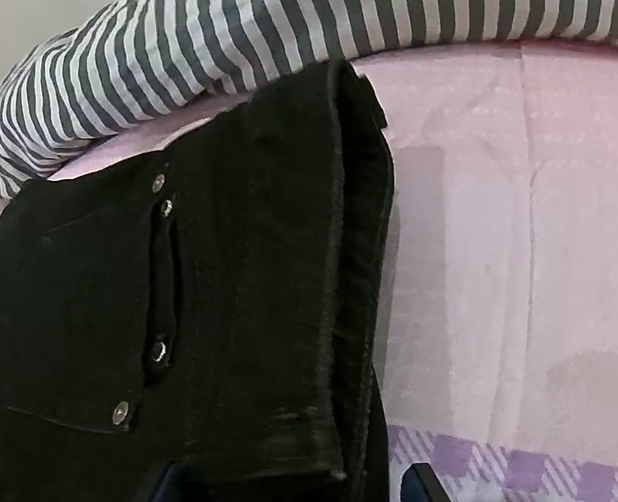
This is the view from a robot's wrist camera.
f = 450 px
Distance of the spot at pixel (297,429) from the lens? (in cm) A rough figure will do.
8 centimetres
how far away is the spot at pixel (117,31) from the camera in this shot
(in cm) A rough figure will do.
27 centimetres
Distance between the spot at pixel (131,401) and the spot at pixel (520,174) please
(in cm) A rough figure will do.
18 centimetres
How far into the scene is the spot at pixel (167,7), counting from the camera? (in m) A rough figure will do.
0.26 metres
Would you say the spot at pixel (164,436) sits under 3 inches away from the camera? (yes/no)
No
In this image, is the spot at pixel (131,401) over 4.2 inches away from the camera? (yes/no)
Yes
